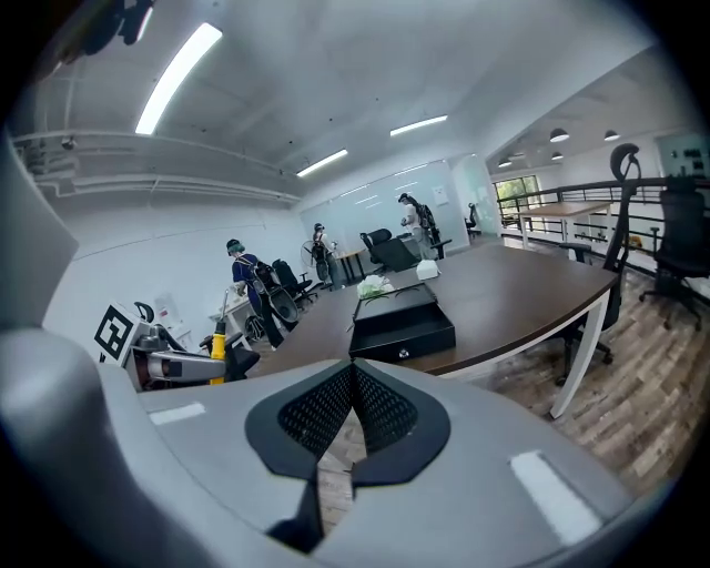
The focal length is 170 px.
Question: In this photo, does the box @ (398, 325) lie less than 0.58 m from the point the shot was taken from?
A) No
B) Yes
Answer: B) Yes

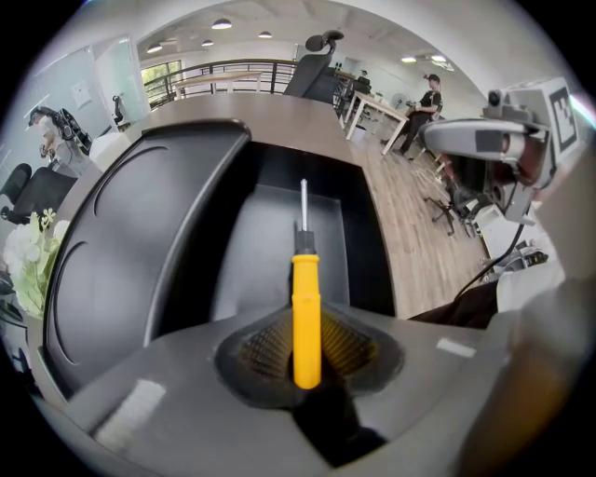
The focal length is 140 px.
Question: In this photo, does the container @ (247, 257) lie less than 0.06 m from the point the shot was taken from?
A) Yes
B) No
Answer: B) No

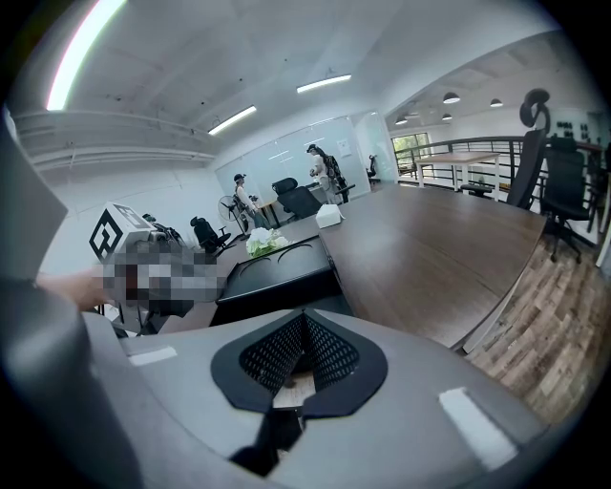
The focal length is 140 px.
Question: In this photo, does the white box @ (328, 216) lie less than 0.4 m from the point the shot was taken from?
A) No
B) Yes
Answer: A) No

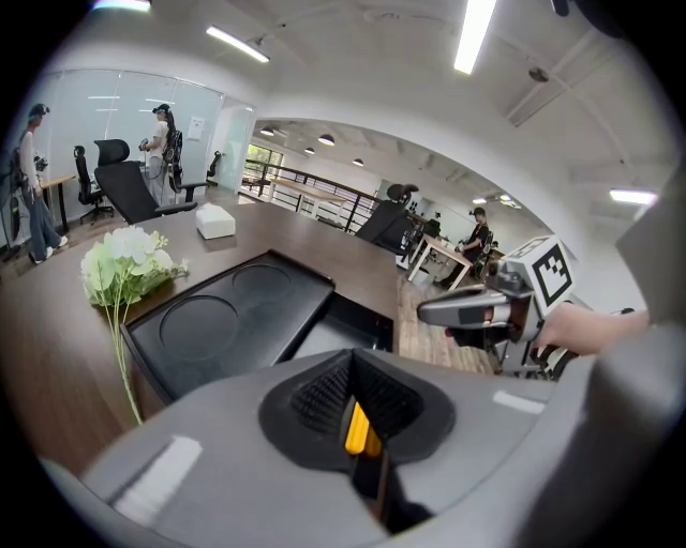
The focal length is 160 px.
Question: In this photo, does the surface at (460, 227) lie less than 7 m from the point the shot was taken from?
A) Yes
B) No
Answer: A) Yes

